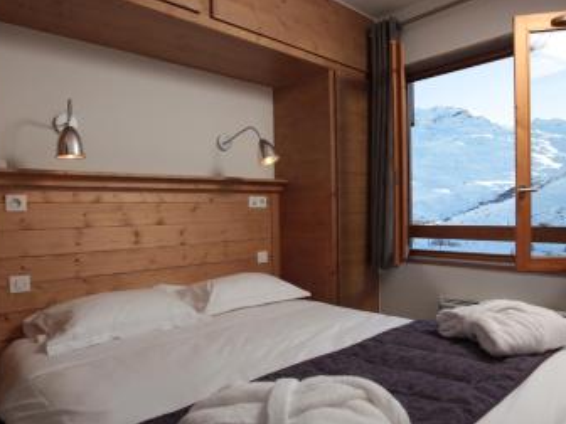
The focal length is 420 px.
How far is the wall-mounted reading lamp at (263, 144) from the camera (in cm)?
258.3
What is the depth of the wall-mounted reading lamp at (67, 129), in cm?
189.8
